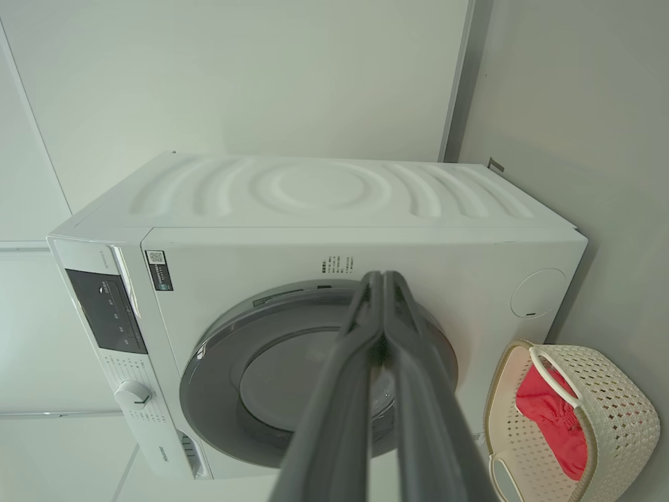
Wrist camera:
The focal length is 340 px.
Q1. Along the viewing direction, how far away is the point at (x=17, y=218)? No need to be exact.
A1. The estimated depth of the point at (x=17, y=218) from the camera is 1039 millimetres.

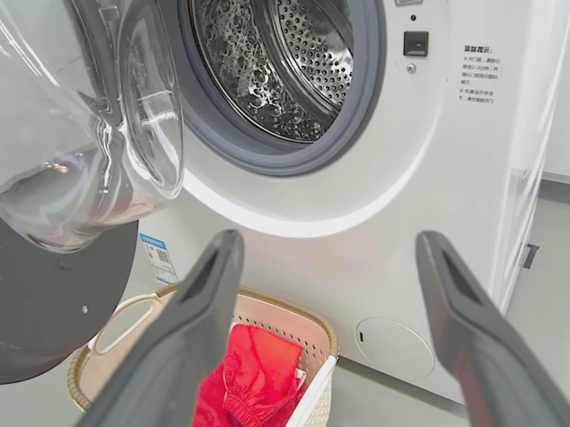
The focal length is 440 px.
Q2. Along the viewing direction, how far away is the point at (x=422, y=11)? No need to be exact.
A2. The estimated depth of the point at (x=422, y=11) from the camera is 355 millimetres.

